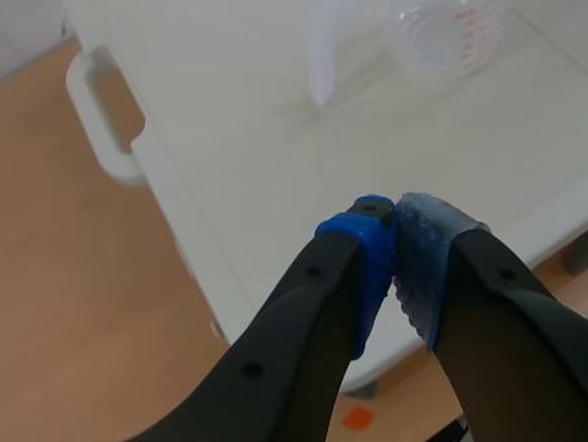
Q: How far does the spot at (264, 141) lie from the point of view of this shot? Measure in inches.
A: 13.6 inches
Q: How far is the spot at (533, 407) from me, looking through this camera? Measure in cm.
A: 7.3 centimetres
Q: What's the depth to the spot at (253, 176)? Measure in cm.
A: 33.6 centimetres
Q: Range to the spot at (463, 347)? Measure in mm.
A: 96 millimetres
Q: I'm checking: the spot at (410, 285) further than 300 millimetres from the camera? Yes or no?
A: No
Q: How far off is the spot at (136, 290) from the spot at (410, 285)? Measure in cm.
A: 51.2 centimetres
